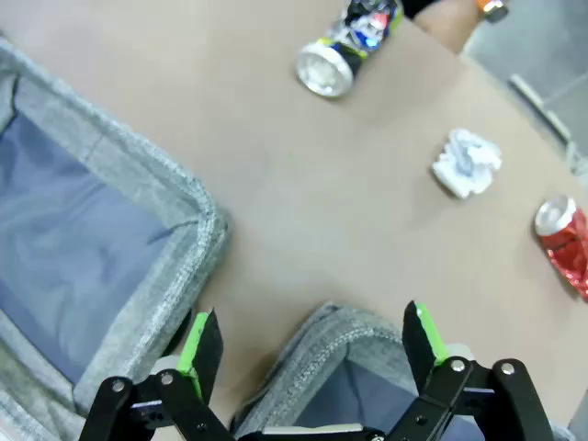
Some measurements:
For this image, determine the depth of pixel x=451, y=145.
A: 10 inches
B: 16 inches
A
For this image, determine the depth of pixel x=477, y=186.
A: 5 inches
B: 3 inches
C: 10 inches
C
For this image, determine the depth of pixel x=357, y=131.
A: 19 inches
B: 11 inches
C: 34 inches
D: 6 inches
B
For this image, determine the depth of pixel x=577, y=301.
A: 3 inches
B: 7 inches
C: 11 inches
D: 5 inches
C
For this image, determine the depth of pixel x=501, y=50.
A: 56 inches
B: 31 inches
A
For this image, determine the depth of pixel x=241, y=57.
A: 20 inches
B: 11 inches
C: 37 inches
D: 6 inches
B
